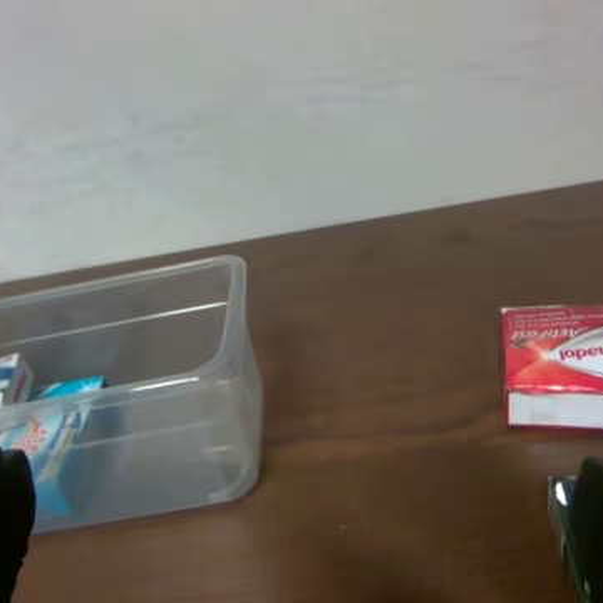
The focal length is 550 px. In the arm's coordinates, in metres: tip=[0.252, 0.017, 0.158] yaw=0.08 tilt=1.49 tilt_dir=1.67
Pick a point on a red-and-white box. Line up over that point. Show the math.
Red-and-white box: at (572, 382)
Spot straight below the gripper: below the image
Offset right in the image ≈ 0.116 m
Offset up in the image ≈ 0.170 m
Image right, in the arm's axes = (cos(yaw), sin(yaw)) = (cos(0.08), sin(0.08)) = (0.997, 0.080)
Image up, in the arm's axes = (-sin(yaw), cos(yaw)) = (-0.080, 0.997)
Move = offset right · image right + offset up · image up = 0.116 · (0.997, 0.080) + 0.170 · (-0.080, 0.997) = (0.102, 0.179) m
New position = tip + move = (0.252, 0.017) + (0.102, 0.179) = (0.354, 0.196) m
Length of the move = √(0.102² + 0.179²) = 0.206 m
Lined up to begin with (within 0.02 m)? 0.206 ≥ 0.02, so no
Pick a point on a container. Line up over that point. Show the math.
Container: at (144, 327)
Spot straight below the gripper: below the image
Offset right in the image ≈ -0.132 m
Offset up in the image ≈ 0.244 m
Image right, in the arm's axes = (cos(yaw), sin(yaw)) = (cos(0.08), sin(0.08)) = (0.997, 0.080)
Image up, in the arm's axes = (-sin(yaw), cos(yaw)) = (-0.080, 0.997)
Move = offset right · image right + offset up · image up = -0.132 · (0.997, 0.080) + 0.244 · (-0.080, 0.997) = (-0.151, 0.233) m
New position = tip + move = (0.252, 0.017) + (-0.151, 0.233) = (0.101, 0.250) m
Length of the move = √((-0.151)² + 0.233²) = 0.278 m
Lined up to begin with (within 0.02 m)? 0.278 ≥ 0.02, so no
